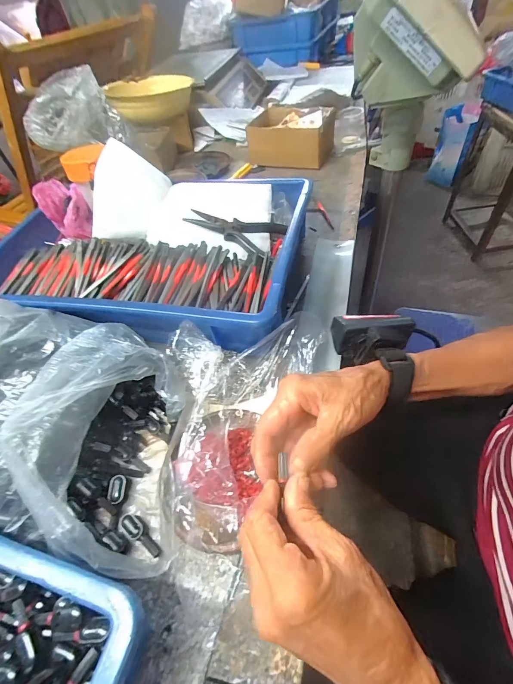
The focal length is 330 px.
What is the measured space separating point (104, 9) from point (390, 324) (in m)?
1.387

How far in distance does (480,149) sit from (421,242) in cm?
55.2

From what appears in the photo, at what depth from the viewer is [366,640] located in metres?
0.155

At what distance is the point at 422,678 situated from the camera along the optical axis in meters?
0.155

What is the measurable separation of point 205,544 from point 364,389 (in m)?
0.167

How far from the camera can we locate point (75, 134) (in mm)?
577

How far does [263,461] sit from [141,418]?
0.151m

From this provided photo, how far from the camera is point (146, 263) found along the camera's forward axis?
40.5cm

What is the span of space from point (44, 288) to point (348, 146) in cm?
61.8

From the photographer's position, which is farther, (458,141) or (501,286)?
(458,141)

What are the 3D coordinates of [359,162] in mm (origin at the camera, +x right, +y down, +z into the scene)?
(196, -344, 632)

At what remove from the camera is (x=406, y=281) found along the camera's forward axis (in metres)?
1.276

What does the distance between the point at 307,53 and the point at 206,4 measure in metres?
0.336

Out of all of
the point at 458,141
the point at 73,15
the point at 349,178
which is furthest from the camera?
the point at 458,141

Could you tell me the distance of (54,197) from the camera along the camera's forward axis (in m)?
0.500

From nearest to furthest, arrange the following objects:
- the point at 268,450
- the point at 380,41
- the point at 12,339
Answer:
the point at 268,450 < the point at 12,339 < the point at 380,41

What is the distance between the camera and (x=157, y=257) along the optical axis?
0.403m

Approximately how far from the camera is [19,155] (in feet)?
2.584

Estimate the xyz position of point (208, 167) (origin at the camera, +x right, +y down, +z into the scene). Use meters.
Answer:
(-0.099, -0.365, 0.689)

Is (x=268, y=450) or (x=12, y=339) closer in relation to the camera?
(x=268, y=450)

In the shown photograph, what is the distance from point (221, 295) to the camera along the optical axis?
1.219 ft

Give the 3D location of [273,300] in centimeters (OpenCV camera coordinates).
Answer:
(1.6, -4.0, 31.3)
